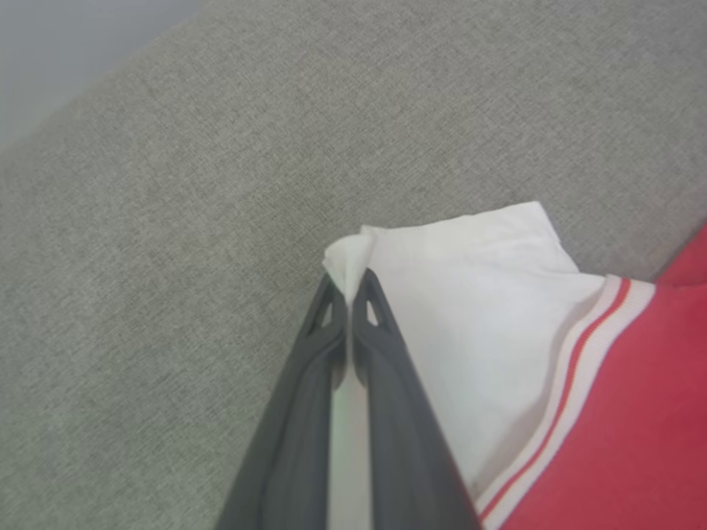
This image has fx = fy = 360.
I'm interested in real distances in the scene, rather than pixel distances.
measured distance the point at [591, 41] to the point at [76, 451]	30.3 cm.
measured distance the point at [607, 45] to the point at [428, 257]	14.9 cm.
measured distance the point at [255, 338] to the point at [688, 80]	24.5 cm.
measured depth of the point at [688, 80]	16.7 cm.
